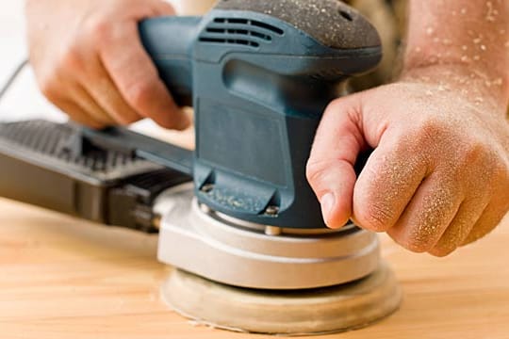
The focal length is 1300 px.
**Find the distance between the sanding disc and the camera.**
From where the picture was taken, the sanding disc is about 680 millimeters away.

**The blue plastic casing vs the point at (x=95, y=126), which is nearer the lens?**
Between the blue plastic casing and the point at (x=95, y=126), the one that comes first in depth is the blue plastic casing.

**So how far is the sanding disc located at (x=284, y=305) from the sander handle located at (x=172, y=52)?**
The distance separating the sanding disc located at (x=284, y=305) and the sander handle located at (x=172, y=52) is roughly 172 millimeters.

